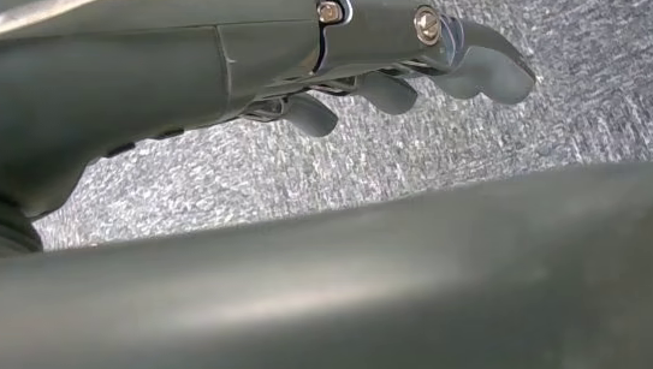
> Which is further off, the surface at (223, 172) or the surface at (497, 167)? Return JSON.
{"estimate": "surface at (223, 172)"}
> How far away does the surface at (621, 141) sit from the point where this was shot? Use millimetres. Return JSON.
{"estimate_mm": 504}
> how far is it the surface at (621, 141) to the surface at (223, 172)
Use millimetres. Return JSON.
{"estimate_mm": 555}
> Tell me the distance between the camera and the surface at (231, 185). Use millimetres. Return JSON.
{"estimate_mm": 804}
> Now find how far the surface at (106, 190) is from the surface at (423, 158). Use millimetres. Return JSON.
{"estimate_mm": 617}
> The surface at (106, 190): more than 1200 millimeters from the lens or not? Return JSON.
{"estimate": false}
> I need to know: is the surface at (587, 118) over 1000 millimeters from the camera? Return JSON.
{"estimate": false}
